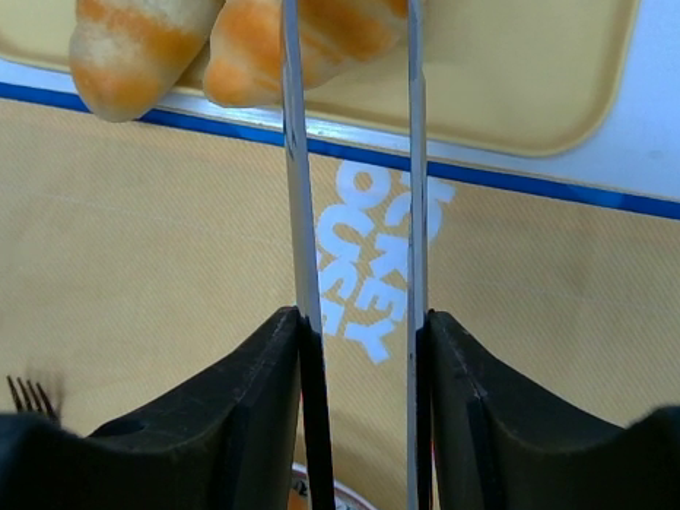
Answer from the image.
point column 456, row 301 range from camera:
27 cm
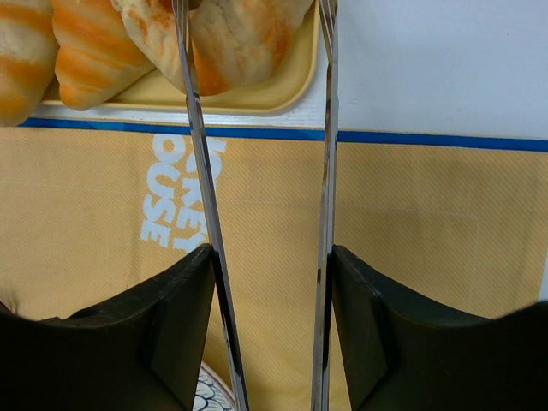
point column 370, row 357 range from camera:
8 cm
